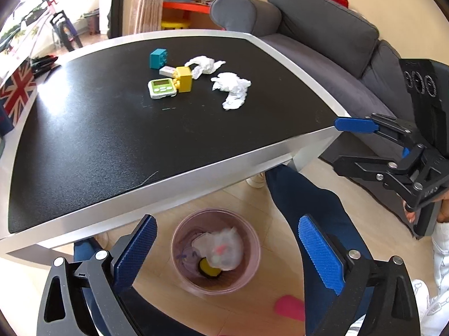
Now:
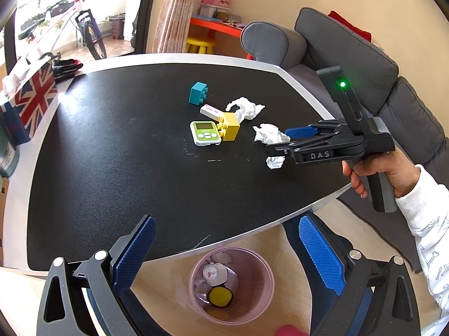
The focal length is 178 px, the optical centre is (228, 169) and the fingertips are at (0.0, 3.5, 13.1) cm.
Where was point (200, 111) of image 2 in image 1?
[159, 72]
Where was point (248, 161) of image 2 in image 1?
[203, 106]
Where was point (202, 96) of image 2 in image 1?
[161, 59]
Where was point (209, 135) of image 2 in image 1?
[165, 89]
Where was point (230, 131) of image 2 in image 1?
[184, 81]
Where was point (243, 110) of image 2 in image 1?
[201, 66]
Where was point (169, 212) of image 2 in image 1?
[123, 154]
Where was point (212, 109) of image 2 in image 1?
[170, 69]
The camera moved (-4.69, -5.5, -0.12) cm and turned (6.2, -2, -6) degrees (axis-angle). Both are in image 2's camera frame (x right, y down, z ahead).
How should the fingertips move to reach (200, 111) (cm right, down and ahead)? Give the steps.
In image 1: (159, 72)
Lens distortion: too large to triangulate
Depth by eye ≈ 28.8 cm
Right of the camera ≈ -4.7 cm
Down from the camera ≈ -9.8 cm
Offset = (right, down, depth) - fingertips = (-4.7, -9.8, 28.8) - (0.0, 3.5, 13.1) = (-4.7, -13.3, 15.7) cm
Would closing now pinch that exact spot? no
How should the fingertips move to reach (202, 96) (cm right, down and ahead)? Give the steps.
In image 1: (161, 59)
Lens distortion: too large to triangulate
Depth by eye ≈ 29.3 cm
Right of the camera ≈ -4.6 cm
Down from the camera ≈ -12.9 cm
Offset = (right, down, depth) - fingertips = (-4.6, -12.9, 29.3) - (0.0, 3.5, 13.1) = (-4.6, -16.4, 16.2) cm
Would closing now pinch that exact spot? no
